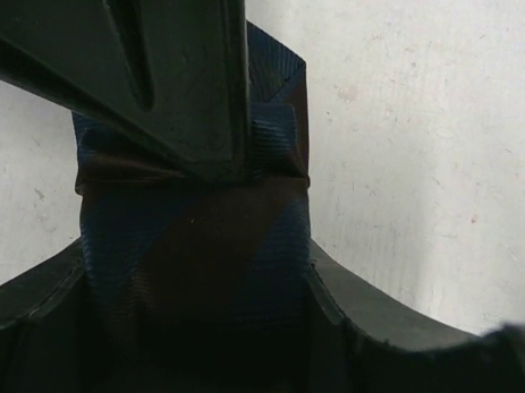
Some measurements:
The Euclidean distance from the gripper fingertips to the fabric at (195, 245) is 1.9 inches.
